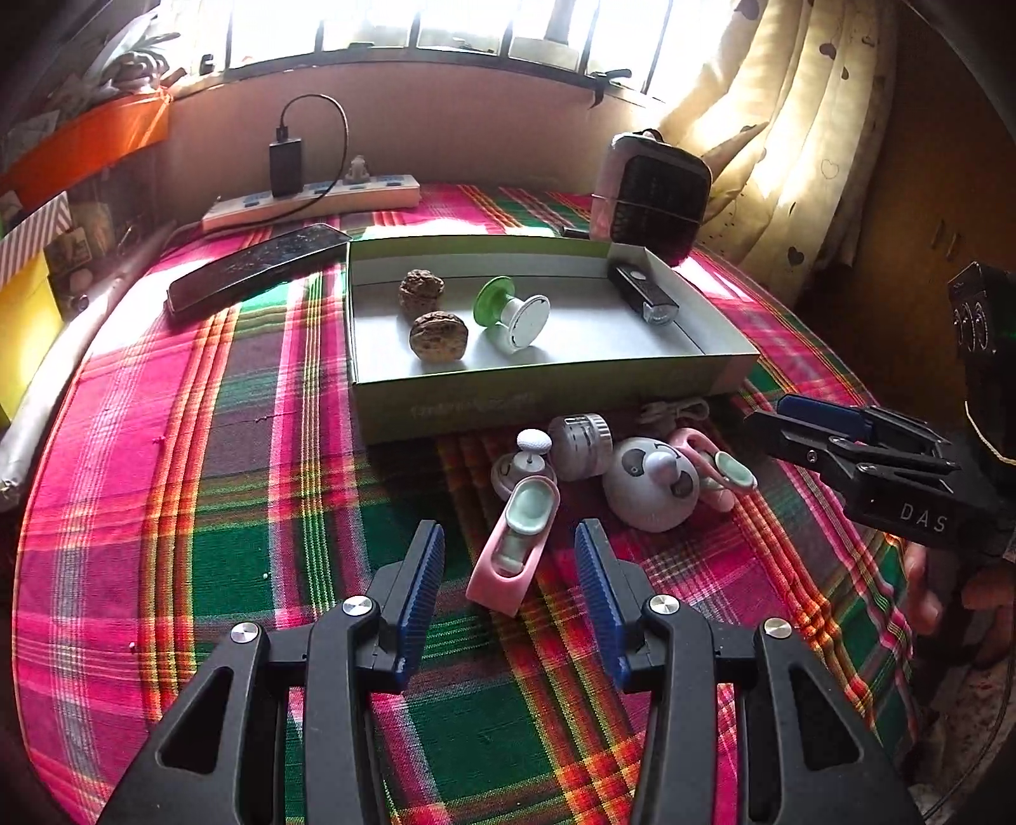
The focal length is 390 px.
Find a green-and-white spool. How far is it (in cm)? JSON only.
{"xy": [515, 315], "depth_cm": 20.3}
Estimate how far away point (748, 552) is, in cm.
15.6
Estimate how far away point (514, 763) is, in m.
0.090
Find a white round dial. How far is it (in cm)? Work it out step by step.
Position in the image: (581, 445)
Edge pixels: (577, 415), (584, 479)
Apparent size = √((584 − 577)² + (479 − 415)²) = 64 px
Actual size ≈ 2.6 cm
Distance from the camera = focal length × actual size ÷ apparent size = 390 × 2.6 ÷ 64 = 15.8 cm
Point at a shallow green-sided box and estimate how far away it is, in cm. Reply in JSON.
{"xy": [547, 400], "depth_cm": 17.5}
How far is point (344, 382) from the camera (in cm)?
18.4
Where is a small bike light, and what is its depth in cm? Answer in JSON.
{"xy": [642, 296], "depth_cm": 26.3}
